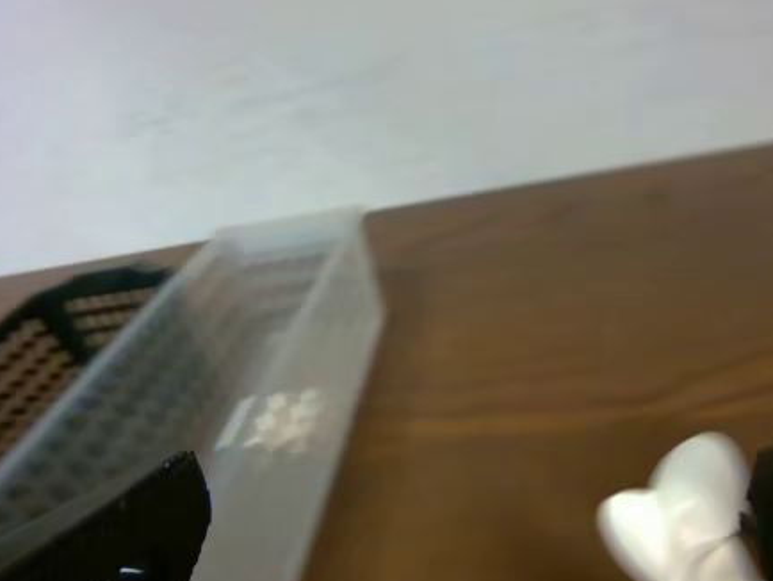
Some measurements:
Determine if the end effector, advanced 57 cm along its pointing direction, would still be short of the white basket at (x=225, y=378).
no

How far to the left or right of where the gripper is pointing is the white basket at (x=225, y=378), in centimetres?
left: 17.3 cm

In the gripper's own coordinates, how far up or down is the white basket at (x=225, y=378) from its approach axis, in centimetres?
down: 15.9 cm

